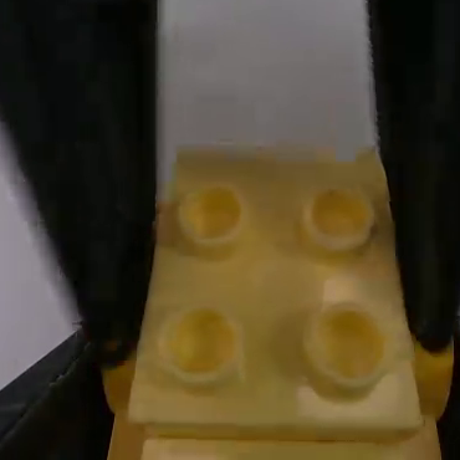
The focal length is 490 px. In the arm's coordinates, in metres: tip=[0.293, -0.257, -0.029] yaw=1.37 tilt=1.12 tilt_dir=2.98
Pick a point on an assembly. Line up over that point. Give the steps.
Assembly: at (277, 280)
Where the gripper would land: (269, 342)
Gap right in the picture ≈ 0.005 m
Gap up in the picture ≈ -0.004 m
Picture right, in the arm's axes = (cos(yaw), sin(yaw)) = (cos(1.37), sin(1.37)) = (0.199, 0.980)
Picture up, in the arm's axes = (-sin(yaw), cos(yaw)) = (-0.980, 0.199)
Move = gap right * picture right + gap up * picture up = 0.005 * (0.199, 0.980) + (-0.004) * (-0.980, 0.199) = (0.005, 0.004) m
Target = tip + move = (0.293, -0.257) + (0.005, 0.004) = (0.298, -0.253) m
Length of the move = sqrt(0.005^2 + 0.004^2) = 0.006 m
Lined up already (within 0.02 m)? 0.006 < 0.02, so yes
